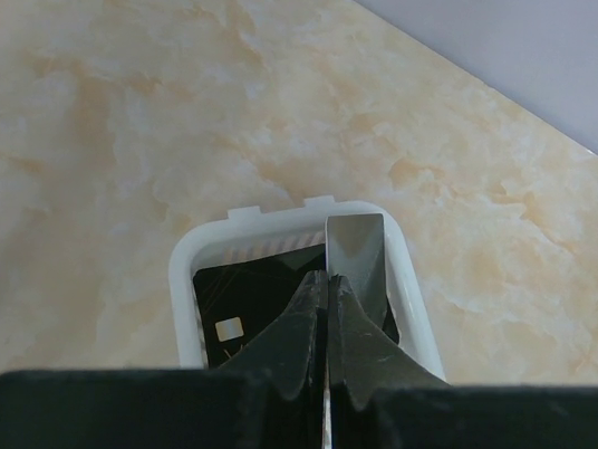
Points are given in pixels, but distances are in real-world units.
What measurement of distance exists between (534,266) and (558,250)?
0.067 ft

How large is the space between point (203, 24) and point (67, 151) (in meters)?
0.109

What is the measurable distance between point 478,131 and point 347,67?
91mm

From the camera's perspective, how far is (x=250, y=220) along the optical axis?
0.711 ft

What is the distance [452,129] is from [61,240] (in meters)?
0.228

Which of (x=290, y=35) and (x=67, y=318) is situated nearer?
(x=67, y=318)

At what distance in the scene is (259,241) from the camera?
220mm

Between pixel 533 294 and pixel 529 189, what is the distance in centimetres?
6.6

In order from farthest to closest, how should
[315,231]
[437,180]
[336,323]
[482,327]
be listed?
1. [437,180]
2. [482,327]
3. [315,231]
4. [336,323]

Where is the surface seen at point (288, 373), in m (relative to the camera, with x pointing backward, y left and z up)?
(-0.076, 0.002, -0.023)

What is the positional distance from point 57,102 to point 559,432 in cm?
28.4

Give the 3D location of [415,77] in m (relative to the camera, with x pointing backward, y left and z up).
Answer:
(-0.302, -0.074, 0.093)

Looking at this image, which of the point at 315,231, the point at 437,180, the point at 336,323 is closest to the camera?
the point at 336,323

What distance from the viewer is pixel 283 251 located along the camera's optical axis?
0.754ft

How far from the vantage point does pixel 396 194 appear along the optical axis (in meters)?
0.276

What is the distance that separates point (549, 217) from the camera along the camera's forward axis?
11.31 inches

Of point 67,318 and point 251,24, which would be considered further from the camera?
point 251,24

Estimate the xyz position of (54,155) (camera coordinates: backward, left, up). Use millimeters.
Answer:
(-253, 125, 35)

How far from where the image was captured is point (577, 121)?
0.301 m

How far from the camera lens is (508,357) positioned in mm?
257

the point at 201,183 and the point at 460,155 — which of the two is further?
the point at 460,155

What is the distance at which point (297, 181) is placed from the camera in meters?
0.269

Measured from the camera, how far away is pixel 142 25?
284mm
